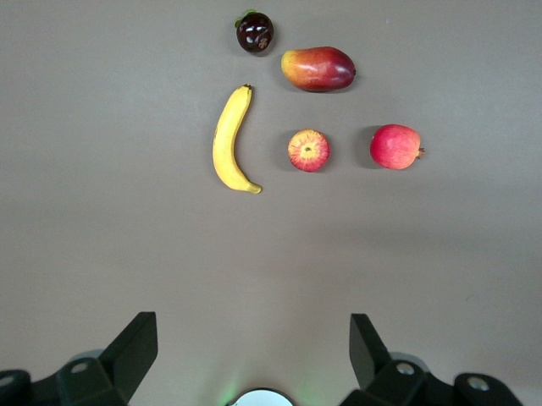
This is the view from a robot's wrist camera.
Suppose the pinkish-red fruit at (395, 148) gets towed away from the apple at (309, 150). Which side of the pinkish-red fruit at (395, 148) is at the back, left or right? Return JSON.

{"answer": "left"}

After a horizontal flip of the image, would the pinkish-red fruit at (395, 148) sit on the right side of the apple? Return JSON.

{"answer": "no"}

